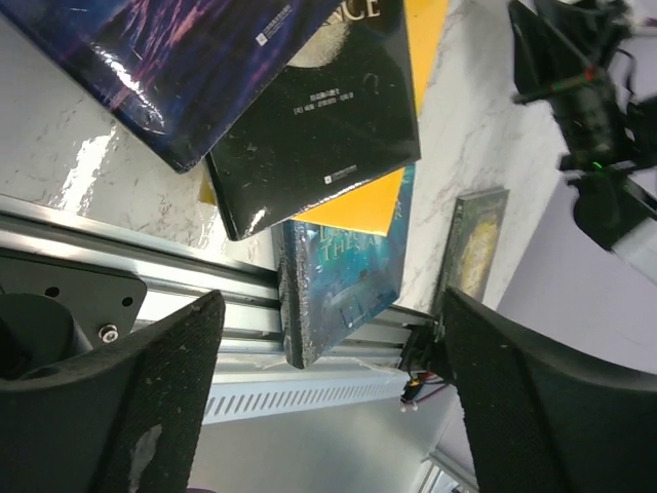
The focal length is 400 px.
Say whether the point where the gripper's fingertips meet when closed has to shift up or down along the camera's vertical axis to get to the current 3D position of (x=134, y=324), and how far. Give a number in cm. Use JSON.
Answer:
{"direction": "down", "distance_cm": 2.9}

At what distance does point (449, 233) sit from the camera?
54.4 cm

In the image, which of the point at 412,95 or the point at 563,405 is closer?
the point at 563,405

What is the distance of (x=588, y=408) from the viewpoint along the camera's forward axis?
0.062 meters

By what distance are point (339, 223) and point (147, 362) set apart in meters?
0.206

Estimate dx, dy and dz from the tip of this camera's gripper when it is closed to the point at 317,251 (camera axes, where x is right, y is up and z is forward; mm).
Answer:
(-12, 16, 170)

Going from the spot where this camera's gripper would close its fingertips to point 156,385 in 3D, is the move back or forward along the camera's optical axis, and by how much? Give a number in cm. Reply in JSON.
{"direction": "back", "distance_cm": 5.5}

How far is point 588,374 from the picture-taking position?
0.235ft

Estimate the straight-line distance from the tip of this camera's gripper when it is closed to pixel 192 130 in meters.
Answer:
0.100

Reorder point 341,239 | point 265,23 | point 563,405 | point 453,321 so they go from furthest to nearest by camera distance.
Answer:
point 341,239 → point 265,23 → point 453,321 → point 563,405

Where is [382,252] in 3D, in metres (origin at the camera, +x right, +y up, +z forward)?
(0.046, -0.004, 0.391)

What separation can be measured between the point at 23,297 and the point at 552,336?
90.8 cm

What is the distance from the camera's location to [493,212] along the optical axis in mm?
594

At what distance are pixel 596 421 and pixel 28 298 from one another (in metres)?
0.145

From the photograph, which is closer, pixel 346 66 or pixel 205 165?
pixel 205 165

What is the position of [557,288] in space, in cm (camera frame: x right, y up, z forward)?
(46.9, -8.4, 83.8)

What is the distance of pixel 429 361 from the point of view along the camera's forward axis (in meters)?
0.610

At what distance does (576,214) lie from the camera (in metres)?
0.422

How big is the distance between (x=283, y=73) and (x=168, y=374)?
167mm

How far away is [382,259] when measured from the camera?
396 mm

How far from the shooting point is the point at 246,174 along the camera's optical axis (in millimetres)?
215

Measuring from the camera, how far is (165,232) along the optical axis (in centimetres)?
25.1

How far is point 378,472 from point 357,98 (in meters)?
0.658

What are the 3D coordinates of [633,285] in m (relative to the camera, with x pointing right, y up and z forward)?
(0.575, -0.071, 0.764)

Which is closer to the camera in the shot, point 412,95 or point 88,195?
point 88,195

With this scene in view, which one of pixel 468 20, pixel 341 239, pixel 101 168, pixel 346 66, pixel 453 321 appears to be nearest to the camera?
pixel 453 321

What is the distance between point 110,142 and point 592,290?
2.890 feet
